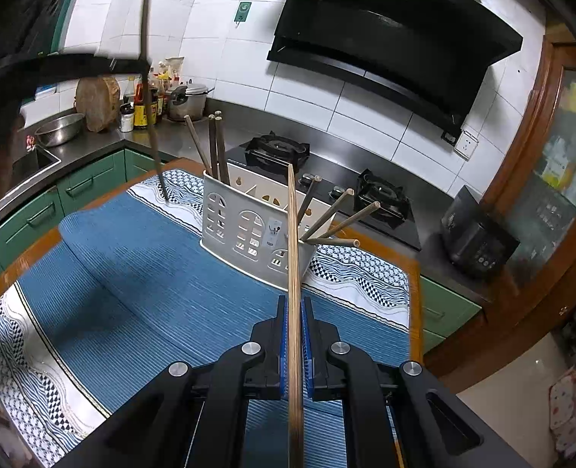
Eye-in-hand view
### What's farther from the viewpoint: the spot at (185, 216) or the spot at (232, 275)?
The spot at (185, 216).

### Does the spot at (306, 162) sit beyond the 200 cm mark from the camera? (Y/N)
N.

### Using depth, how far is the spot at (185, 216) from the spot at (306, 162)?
62.3 cm.

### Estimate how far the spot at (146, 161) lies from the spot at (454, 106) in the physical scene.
125.8 cm.

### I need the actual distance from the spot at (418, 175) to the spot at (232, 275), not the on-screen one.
98.6 cm.

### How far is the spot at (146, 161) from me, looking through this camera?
76.1 cm.

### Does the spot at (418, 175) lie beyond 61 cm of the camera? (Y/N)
Y.

